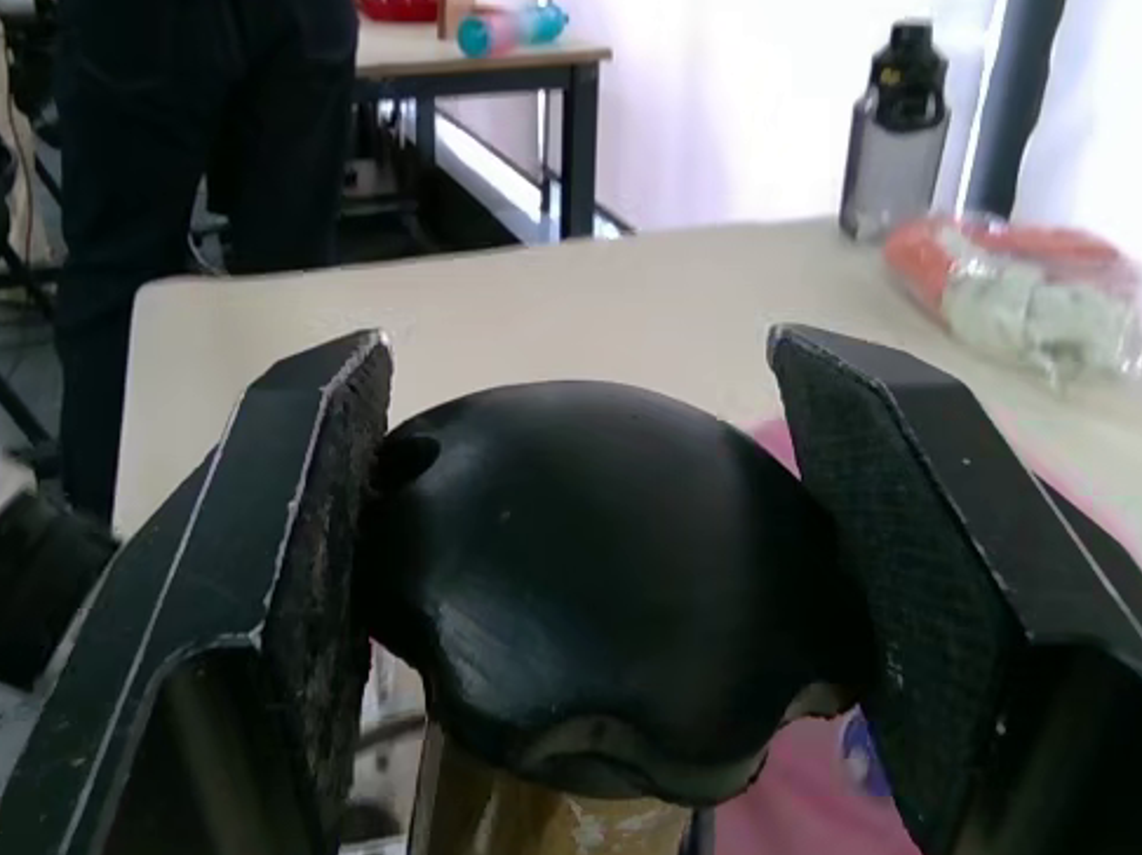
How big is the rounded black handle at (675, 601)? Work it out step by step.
Physical size: about 4.2 cm
Edge pixels: (360, 549), (870, 634)
Size in the image = sqrt((870 - 360)^2 + (634 - 549)^2) = 517 px
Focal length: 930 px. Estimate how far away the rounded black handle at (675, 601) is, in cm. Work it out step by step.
Distance = focal length * physical size / size in the image = 930 * 4.2 / 517 = 7.6 cm
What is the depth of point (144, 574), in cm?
6.2
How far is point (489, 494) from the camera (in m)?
0.077
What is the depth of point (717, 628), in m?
0.068
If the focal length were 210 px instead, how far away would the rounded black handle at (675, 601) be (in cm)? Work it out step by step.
Distance = focal length * physical size / size in the image = 210 * 4.2 / 517 = 1.7 cm
